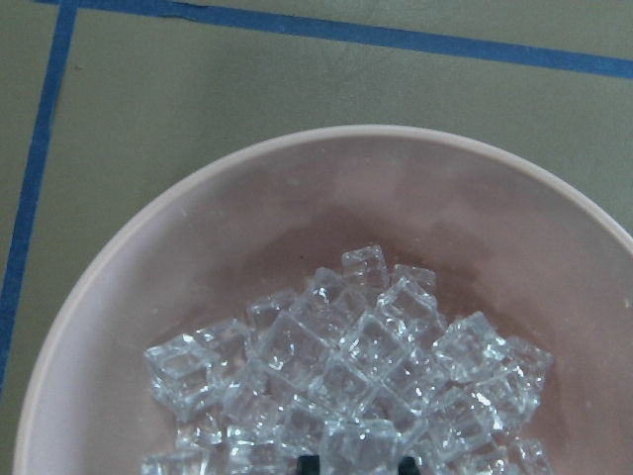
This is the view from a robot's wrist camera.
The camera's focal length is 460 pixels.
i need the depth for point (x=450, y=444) 6.9 in
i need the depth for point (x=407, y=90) 9.4 in
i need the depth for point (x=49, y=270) 9.1 in
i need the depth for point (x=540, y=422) 7.5 in
